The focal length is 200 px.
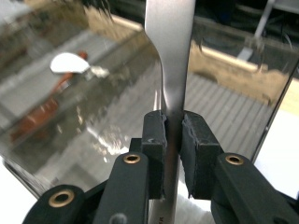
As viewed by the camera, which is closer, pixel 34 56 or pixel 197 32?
pixel 197 32

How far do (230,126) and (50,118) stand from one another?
0.199 metres

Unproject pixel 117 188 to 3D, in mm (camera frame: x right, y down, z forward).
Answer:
(-9, 21, 56)

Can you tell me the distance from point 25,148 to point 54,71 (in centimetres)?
19.2

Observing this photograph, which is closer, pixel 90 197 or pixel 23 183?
pixel 90 197

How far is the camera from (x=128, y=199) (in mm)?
52

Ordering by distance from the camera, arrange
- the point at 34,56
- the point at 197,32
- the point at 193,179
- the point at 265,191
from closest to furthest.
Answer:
1. the point at 265,191
2. the point at 193,179
3. the point at 197,32
4. the point at 34,56

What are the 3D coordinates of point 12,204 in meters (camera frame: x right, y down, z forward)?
(-0.139, 0.095, 0.205)

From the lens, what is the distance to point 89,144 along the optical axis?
0.773 ft

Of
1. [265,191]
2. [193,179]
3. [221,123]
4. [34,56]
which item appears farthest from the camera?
[34,56]

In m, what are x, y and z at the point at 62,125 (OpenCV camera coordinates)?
(-0.079, 0.012, 0.186)

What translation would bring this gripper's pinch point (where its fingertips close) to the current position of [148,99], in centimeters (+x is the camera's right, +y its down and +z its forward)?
(-1.2, -2.6, 16.9)

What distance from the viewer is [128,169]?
2.54 inches

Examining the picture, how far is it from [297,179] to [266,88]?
113 mm

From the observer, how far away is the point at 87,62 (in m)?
0.341

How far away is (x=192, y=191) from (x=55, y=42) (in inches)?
13.69

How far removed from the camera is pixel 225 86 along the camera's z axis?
28.9cm

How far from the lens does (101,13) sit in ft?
1.202

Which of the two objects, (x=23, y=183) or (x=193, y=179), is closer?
(x=193, y=179)

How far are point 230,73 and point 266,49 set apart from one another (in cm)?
5.6

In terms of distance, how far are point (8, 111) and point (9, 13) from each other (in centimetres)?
25.9

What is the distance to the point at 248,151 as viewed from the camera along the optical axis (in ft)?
0.744

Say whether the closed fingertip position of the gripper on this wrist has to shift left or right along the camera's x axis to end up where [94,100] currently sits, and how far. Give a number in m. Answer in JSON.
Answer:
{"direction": "left", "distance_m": 0.066}

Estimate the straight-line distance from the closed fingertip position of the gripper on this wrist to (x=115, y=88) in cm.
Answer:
12.8

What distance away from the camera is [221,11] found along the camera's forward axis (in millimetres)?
1458

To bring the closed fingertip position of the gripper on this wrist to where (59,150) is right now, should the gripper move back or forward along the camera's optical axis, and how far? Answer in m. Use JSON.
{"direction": "forward", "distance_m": 0.085}

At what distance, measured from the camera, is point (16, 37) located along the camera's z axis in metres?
0.302
